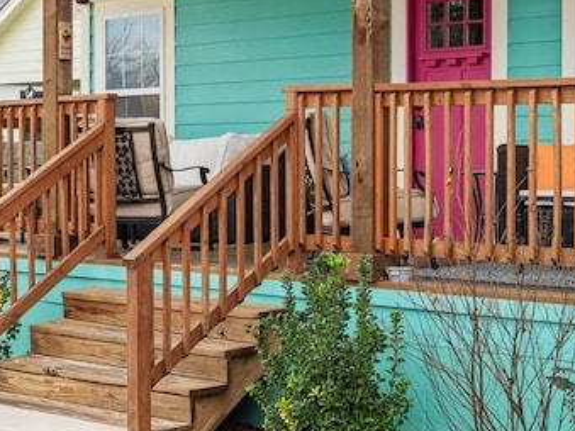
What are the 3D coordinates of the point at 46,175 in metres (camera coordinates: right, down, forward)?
(-1.43, -0.24, 7.04)

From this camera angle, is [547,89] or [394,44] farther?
[394,44]

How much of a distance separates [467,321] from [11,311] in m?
2.79

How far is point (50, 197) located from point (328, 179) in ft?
5.89

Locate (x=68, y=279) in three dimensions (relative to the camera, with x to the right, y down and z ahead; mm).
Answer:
(-1410, 410, 7645)

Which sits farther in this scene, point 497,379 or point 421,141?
point 421,141

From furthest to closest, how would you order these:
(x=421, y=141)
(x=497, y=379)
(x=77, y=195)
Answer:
(x=421, y=141), (x=77, y=195), (x=497, y=379)

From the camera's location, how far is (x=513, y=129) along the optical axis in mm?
5582

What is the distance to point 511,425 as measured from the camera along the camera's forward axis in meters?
5.24

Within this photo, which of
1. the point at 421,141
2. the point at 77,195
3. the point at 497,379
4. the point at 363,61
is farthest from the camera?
the point at 421,141

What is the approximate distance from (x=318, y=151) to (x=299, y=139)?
136 millimetres

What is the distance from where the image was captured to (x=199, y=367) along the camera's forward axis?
627 centimetres

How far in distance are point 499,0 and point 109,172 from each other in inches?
118

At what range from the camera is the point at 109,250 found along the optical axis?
7627 millimetres

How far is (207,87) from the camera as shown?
405 inches

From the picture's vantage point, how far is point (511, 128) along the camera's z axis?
18.2 ft

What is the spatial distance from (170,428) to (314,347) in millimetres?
904

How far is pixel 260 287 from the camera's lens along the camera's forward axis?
6.63 meters

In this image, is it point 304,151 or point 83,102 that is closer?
point 304,151

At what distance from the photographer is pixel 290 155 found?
6.46 metres

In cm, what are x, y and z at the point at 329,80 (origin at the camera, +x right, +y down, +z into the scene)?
(34, -108, 926)

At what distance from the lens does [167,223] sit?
596 centimetres

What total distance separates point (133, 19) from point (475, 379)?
644 centimetres
